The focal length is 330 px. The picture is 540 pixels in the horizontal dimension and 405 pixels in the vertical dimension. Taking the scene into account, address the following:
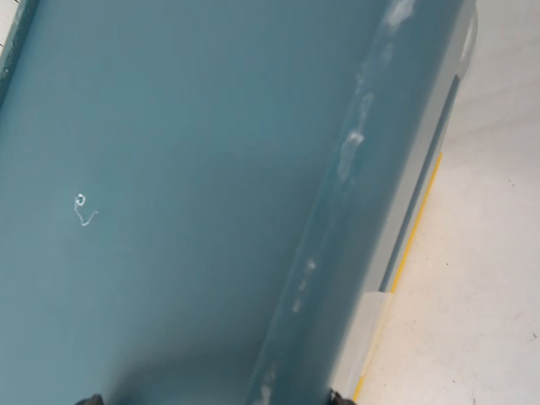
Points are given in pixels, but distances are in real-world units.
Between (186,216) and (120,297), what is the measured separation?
0.105 feet

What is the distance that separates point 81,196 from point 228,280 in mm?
68

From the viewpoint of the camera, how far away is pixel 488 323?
25.4 centimetres

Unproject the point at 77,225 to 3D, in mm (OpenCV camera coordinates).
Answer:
(-69, 8, 111)

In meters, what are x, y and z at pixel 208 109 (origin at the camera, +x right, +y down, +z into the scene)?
(-0.019, -0.025, 0.100)

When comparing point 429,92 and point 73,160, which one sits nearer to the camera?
point 429,92

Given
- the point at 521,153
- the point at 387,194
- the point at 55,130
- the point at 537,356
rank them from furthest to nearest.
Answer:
the point at 521,153
the point at 537,356
the point at 55,130
the point at 387,194

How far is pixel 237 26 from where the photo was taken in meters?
0.102

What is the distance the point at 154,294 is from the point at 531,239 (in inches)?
10.59

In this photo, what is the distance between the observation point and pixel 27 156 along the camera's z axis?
0.134m

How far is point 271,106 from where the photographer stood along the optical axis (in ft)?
0.299

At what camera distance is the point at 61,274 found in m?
0.107

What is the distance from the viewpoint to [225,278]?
8.6 cm

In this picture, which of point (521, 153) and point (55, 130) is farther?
point (521, 153)

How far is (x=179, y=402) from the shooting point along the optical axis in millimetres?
81

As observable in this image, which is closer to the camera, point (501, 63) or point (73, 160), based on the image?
point (73, 160)

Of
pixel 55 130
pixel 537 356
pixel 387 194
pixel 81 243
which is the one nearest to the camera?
pixel 387 194

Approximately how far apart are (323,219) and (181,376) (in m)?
0.053

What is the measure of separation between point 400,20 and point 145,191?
0.255 ft

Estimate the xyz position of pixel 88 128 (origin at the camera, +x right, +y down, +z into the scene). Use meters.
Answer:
(-0.070, -0.027, 0.121)

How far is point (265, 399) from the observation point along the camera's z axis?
2.73 inches

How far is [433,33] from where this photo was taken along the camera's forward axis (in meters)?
0.079

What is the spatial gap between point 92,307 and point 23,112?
0.335ft
